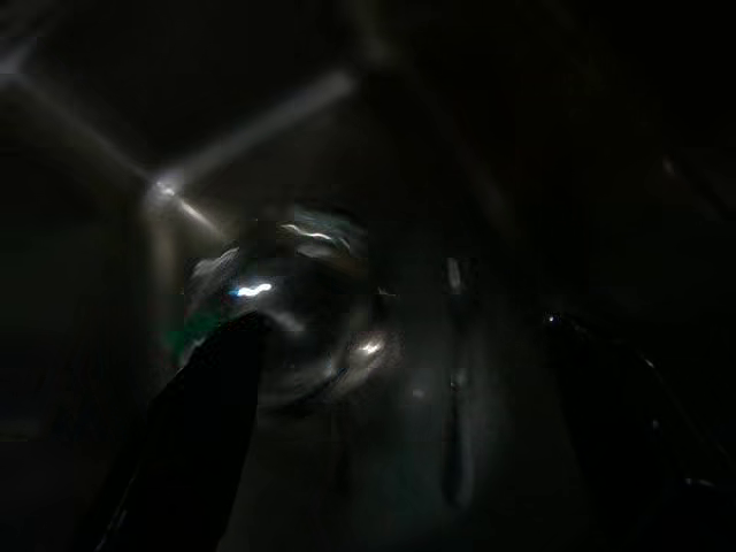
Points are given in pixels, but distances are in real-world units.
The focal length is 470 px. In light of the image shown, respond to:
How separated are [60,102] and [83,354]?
0.21 metres

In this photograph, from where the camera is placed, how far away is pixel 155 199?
1.494 feet

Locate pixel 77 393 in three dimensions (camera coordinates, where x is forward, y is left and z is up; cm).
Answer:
(31.9, 20.0, -8.5)

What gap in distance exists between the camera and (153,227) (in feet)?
1.45

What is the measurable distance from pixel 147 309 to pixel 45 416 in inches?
4.77

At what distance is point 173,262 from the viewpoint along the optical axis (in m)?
0.42

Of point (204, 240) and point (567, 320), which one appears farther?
point (204, 240)

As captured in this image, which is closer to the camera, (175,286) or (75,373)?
(75,373)

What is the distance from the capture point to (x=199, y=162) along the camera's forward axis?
0.45m

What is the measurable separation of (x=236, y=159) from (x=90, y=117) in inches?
4.93

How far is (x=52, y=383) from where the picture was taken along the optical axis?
30.9 cm

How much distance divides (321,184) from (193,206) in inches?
5.40

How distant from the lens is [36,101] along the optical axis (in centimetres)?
37.9

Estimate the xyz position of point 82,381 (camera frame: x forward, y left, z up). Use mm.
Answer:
(327, 201, -78)

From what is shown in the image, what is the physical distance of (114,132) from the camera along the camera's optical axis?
42.4 centimetres

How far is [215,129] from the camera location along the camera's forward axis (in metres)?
0.45

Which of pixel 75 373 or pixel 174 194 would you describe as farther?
pixel 174 194
